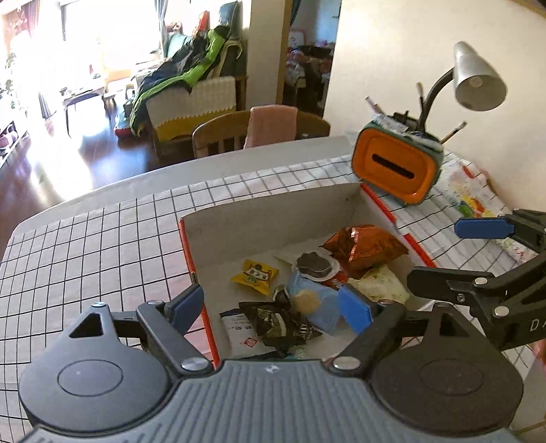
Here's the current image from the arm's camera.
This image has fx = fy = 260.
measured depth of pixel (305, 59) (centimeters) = 300
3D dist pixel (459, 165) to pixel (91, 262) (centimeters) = 92
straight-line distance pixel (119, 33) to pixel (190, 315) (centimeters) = 476
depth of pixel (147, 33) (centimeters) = 304
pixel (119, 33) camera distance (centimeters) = 279
